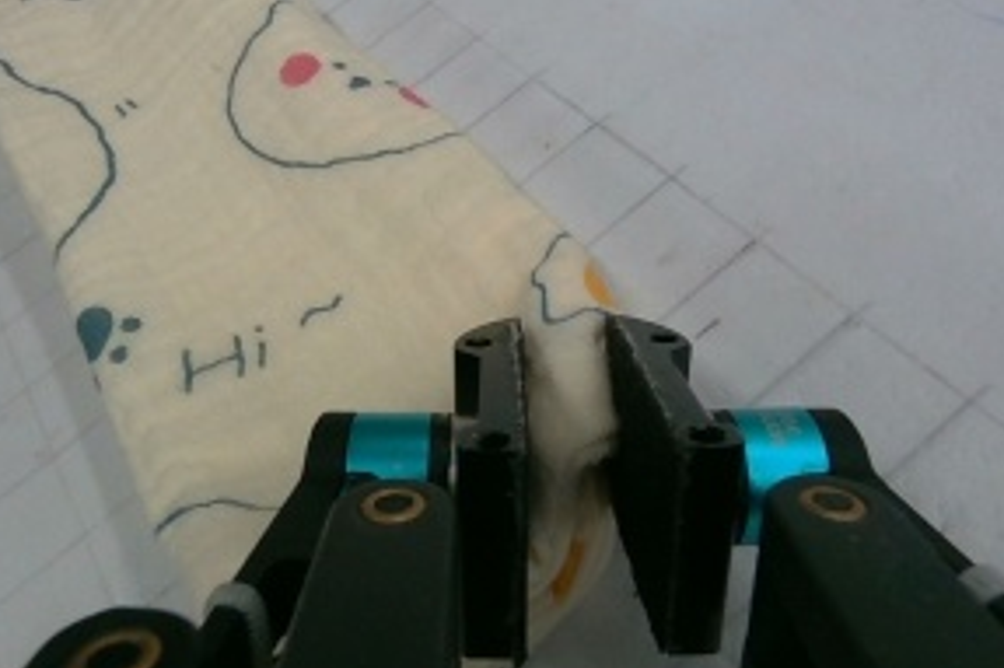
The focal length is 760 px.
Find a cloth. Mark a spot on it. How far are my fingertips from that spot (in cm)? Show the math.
Where the fingertips would meet: at (545, 400), depth ≈ 11.2 cm
Cloth: at (292, 236), depth ≈ 12.7 cm
Forward = object depth − fingertip depth = 12.7 − 11.2 = 1.5 cm
Right of the fingertips ≈ -4.1 cm
Down from the fingertips ≈ -2.7 cm
Distance = √(forward² + right² + down²) = √(1.5² + (-4.1)² + (-2.7)²) = 5.1 cm
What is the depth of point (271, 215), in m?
0.131
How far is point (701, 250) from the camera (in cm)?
12.4
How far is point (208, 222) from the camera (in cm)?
13.7
